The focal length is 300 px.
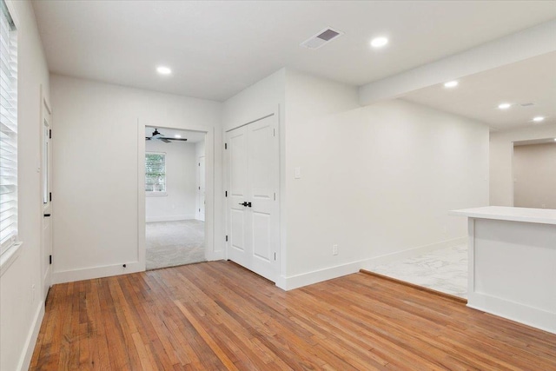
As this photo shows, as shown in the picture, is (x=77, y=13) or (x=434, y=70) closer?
(x=77, y=13)

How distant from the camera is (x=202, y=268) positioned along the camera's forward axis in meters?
4.29

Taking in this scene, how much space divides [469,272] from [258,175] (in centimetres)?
259

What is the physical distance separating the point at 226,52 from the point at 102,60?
138cm

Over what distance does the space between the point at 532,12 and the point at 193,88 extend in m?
3.68

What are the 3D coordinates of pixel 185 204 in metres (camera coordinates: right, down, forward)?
(-3.09, 0.64, 9.88)

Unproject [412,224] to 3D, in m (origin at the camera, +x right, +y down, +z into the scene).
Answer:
(2.21, 0.64, 4.87)

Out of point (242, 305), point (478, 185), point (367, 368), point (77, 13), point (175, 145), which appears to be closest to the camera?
point (367, 368)

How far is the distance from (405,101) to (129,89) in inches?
164

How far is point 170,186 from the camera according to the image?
31.6 feet

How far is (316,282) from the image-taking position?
3637 millimetres

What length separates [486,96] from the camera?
4.56m

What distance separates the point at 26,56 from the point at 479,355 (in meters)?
3.89

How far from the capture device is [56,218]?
11.9 ft

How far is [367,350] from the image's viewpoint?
2168mm

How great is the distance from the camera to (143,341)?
229 cm

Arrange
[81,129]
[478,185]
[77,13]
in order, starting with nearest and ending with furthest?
1. [77,13]
2. [81,129]
3. [478,185]

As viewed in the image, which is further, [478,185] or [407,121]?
[478,185]

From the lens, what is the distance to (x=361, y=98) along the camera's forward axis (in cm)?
412

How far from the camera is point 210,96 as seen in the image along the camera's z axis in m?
4.55

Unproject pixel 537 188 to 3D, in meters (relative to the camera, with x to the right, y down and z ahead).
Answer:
(7.95, 0.11, 9.06)

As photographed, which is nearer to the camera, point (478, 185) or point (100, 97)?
point (100, 97)

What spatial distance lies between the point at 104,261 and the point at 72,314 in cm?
119
